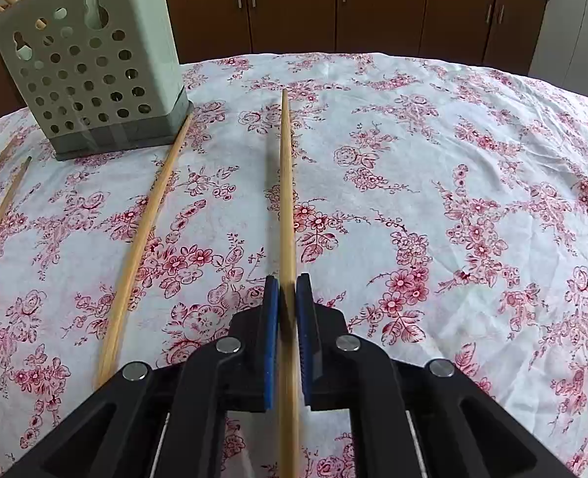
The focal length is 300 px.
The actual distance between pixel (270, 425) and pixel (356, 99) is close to 233 mm.
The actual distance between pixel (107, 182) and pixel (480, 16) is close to 1619 mm.
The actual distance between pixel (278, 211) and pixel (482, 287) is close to 112 mm.
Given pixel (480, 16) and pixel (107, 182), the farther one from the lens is pixel (480, 16).
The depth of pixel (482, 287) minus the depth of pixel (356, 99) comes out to -100 mm.
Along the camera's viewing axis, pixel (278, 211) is 159 mm out.
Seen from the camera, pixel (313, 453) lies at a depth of 93 mm.
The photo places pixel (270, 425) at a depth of 100 mm.
